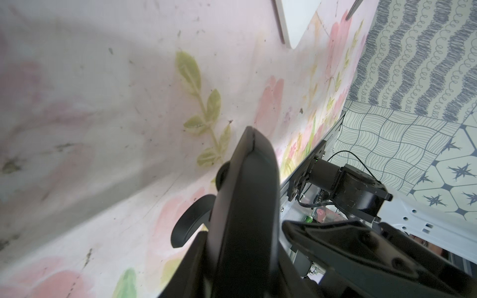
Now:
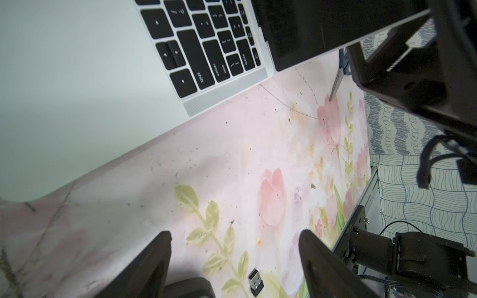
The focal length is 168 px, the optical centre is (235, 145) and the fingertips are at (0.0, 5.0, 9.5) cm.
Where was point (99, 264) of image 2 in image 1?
[73, 125]
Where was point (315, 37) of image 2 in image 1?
out of view
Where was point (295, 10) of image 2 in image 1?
out of view
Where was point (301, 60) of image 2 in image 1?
out of view
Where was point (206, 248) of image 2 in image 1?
[202, 140]
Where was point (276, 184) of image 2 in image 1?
[276, 96]
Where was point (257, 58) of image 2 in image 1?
out of view
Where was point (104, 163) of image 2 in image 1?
out of view
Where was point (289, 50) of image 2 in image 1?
out of view
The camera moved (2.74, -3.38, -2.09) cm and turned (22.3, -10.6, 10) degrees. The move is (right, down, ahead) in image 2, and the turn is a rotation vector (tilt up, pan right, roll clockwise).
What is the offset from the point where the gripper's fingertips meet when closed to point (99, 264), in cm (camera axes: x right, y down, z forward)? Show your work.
Same point in image 1: (73, 125)
Lens distortion: small, but non-square pixels can throw off triangulation
Depth ≈ 9.8 cm
Right of the camera ≈ -8.0 cm
Down from the camera ≈ 6.6 cm
Offset = (right, down, depth) - fingertips = (-8.0, 6.6, 9.8) - (0.0, 5.0, 9.5) = (-8.0, 1.6, 0.3) cm
Is that point where the fingertips would close? no
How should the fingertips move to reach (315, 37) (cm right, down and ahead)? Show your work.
Same point in image 1: out of view, so can't triangulate
Depth ≈ 15.7 cm
Right of the camera ≈ 7.6 cm
Down from the camera ≈ -9.5 cm
Offset = (right, down, depth) - fingertips = (7.6, -9.5, 15.7) - (0.0, 5.0, 9.5) = (7.6, -14.5, 6.2) cm
Is that point where the fingertips would close? no
